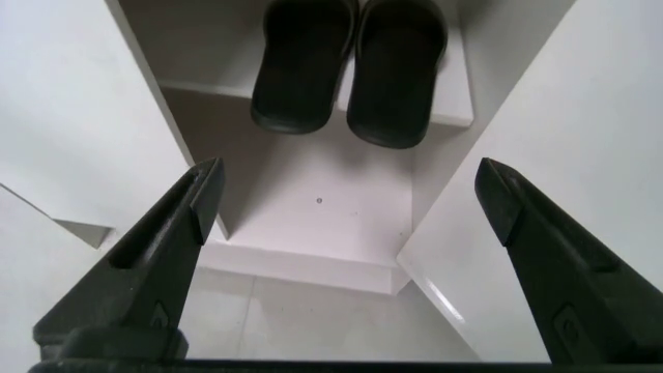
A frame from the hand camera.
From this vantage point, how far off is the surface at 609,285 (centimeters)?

7.2

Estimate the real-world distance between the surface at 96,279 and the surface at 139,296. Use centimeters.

1.1

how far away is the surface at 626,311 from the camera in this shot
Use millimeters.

67

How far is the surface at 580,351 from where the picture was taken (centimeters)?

7.6

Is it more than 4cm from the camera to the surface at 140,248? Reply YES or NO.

YES

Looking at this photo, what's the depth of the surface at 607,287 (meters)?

0.072

